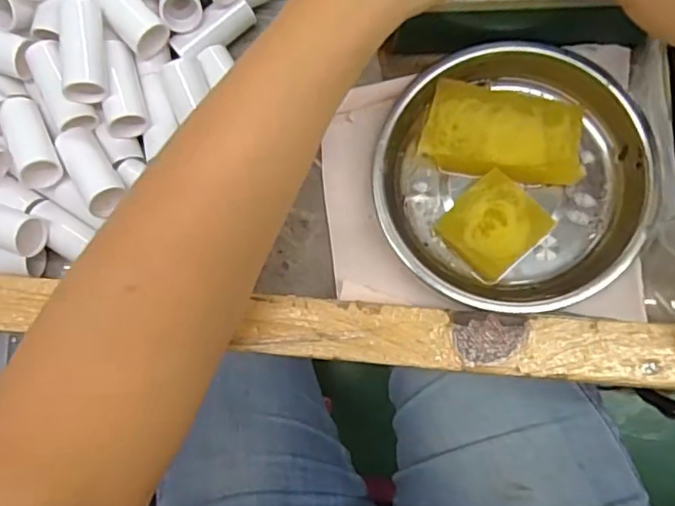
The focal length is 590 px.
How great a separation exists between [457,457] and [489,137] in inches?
8.70

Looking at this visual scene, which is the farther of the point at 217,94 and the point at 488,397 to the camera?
the point at 488,397

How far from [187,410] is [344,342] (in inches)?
3.16

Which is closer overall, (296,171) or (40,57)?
(296,171)

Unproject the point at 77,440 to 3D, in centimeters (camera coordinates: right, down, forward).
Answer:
(-8.9, 6.5, 19.5)

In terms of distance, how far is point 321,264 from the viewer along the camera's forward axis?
1.010ft

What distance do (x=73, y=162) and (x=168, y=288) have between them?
0.126 meters

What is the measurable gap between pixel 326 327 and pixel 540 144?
0.452 ft

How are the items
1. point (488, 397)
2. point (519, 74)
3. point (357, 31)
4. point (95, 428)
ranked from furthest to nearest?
point (488, 397)
point (519, 74)
point (357, 31)
point (95, 428)

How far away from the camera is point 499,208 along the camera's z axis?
297 mm

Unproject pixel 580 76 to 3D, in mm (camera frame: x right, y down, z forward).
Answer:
(119, -87, 304)

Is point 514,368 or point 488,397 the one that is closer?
point 514,368

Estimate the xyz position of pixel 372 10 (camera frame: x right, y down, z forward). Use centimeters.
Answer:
(1.2, -8.8, 21.9)

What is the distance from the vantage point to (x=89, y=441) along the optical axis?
0.197m

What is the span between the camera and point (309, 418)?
0.471 meters

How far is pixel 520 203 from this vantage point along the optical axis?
0.975ft

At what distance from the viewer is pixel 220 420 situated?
445 millimetres

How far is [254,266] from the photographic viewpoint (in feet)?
0.801

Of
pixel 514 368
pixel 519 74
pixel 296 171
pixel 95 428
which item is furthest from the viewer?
pixel 519 74

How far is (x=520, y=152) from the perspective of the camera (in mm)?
298

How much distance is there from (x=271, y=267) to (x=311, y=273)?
0.070ft

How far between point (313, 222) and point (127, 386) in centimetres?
14.0

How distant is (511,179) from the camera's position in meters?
0.301
